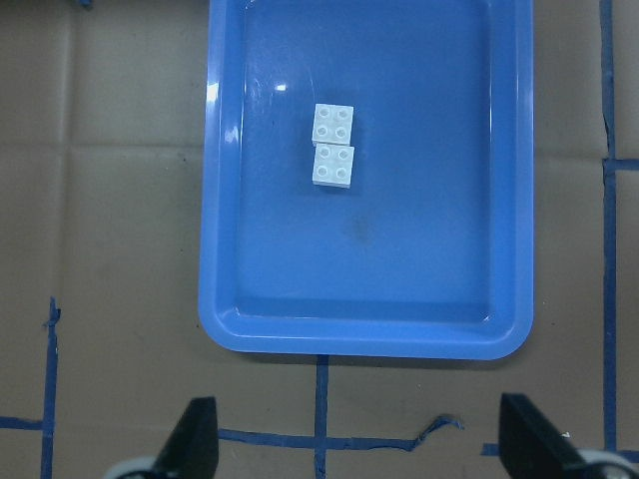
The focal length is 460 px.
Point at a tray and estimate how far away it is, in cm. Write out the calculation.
Pixel: (406, 263)
Edges: (204, 179), (532, 179)
Apparent span = 532 - 204 = 328 px
Actual span: about 26.0 cm
Distance from the camera = focal length * actual span / apparent span = 460 * 26.0 / 328 = 36.5 cm
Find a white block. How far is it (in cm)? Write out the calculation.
Pixel: (333, 159)
Edges: (330, 186), (335, 145)
Apparent span = sqrt((335 - 330)^2 + (186 - 145)^2) = 41 px
Actual span: about 3.4 cm
Distance from the camera = focal length * actual span / apparent span = 460 * 3.4 / 41 = 38.1 cm
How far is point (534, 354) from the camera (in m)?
0.39
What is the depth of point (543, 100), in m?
0.40
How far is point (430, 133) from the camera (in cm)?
40.1
